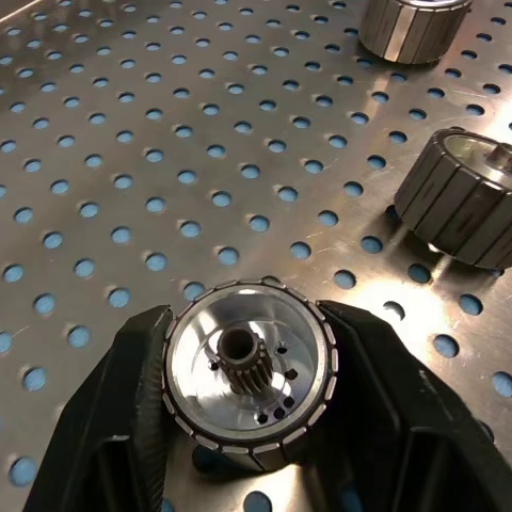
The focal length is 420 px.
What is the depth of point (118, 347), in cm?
8.9
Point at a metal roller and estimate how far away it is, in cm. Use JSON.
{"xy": [470, 196], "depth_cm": 10.6}
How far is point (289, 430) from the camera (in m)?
0.081
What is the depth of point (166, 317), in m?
0.112
